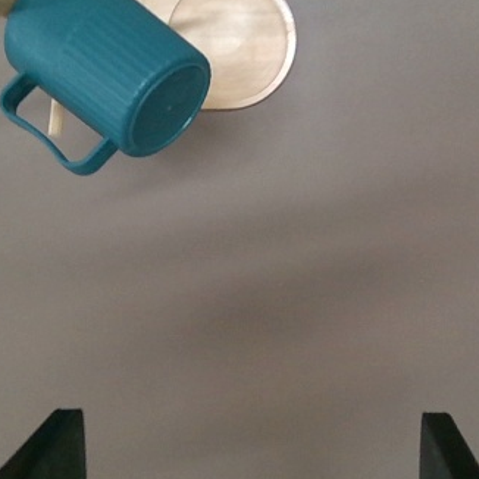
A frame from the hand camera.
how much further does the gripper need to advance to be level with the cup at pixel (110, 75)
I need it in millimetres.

159 mm

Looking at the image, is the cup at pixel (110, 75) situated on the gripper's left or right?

left

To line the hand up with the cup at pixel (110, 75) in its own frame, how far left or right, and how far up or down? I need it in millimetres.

89 mm left, 121 mm up

